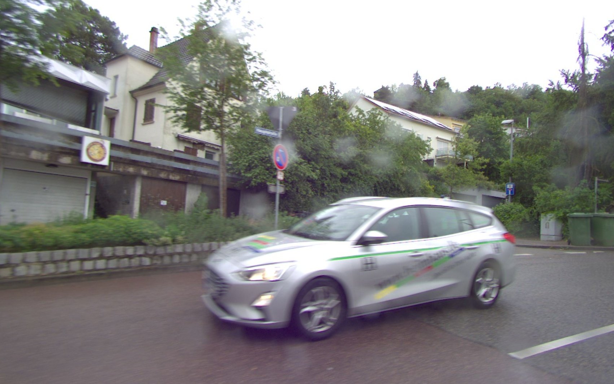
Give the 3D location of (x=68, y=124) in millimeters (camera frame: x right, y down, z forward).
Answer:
(-9587, -2597, 14060)

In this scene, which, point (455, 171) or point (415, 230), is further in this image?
point (455, 171)

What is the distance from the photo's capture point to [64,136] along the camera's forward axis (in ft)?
45.7

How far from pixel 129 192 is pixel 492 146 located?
5028 centimetres

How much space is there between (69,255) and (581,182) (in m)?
18.3

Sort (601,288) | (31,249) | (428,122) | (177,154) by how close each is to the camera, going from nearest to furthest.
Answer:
(31,249), (601,288), (177,154), (428,122)

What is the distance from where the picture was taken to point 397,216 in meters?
4.38

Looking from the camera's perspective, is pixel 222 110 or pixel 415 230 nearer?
pixel 415 230

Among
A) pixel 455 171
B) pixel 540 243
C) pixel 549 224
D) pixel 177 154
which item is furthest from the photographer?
pixel 455 171

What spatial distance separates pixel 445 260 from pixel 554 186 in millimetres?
14849

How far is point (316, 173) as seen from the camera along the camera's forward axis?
2316 centimetres

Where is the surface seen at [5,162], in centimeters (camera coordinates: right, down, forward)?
(-1145, -106, 1321)

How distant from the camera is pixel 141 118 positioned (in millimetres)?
21779

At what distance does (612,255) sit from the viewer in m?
9.82

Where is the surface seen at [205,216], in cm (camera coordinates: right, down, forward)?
(-219, 51, 756)

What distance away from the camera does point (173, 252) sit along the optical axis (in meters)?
6.48

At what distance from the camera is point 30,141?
1300 cm

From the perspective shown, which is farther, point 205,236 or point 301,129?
point 301,129

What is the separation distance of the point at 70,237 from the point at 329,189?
1881 centimetres

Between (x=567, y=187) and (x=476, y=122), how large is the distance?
41743mm

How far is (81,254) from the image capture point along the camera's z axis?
5.61m

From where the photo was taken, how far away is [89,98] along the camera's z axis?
651 inches

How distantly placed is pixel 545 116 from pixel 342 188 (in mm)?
22676
